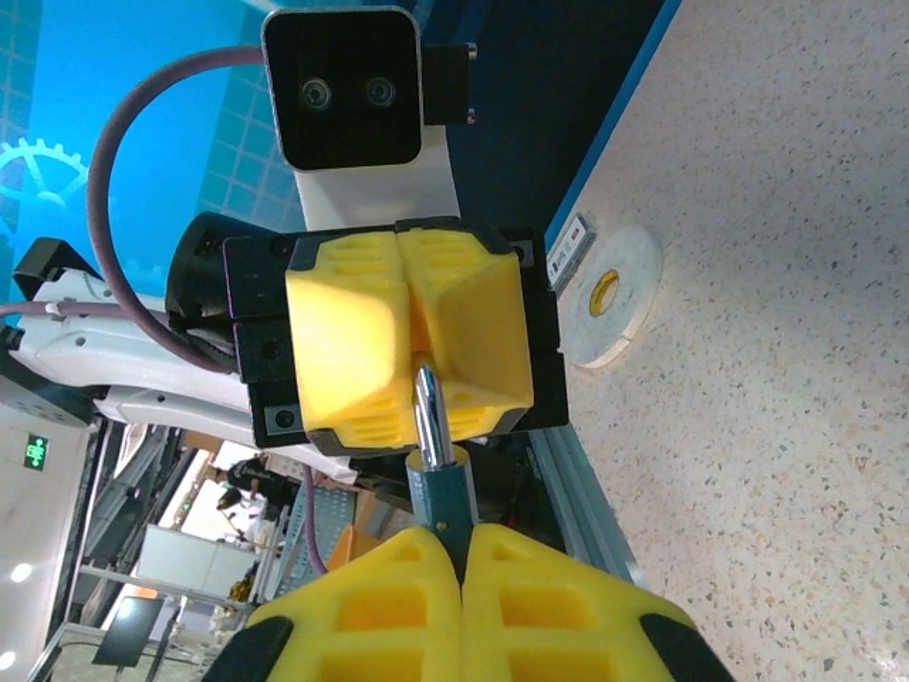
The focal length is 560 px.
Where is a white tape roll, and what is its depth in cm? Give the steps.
Position in the image: (601, 327)
Opposite edges: (573, 361), (648, 230)
Apparent size = sqrt((648 - 573)**2 + (361 - 230)**2) = 151 px
Real size ~ 12.1 cm
Distance from the camera = focal length * real size / apparent size = 560 * 12.1 / 151 = 44.9 cm
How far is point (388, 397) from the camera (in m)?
0.098
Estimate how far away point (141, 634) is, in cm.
293.4
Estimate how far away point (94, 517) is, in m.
3.772
